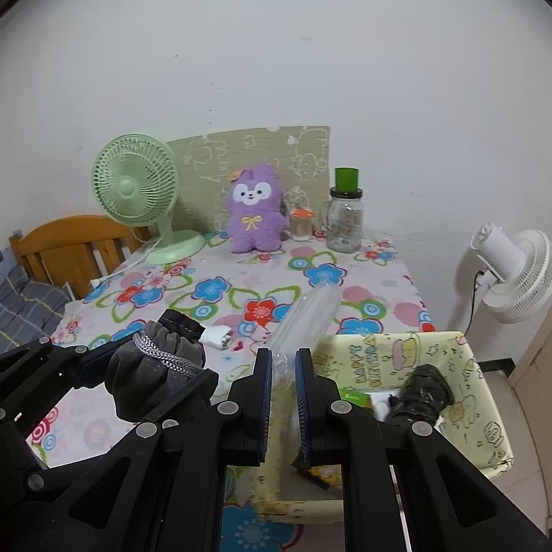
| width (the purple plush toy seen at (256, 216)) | 12.7 cm |
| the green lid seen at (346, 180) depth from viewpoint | 49.9 cm |
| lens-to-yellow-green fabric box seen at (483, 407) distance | 15.8 cm |
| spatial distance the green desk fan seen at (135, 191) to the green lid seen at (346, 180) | 44.1 cm |
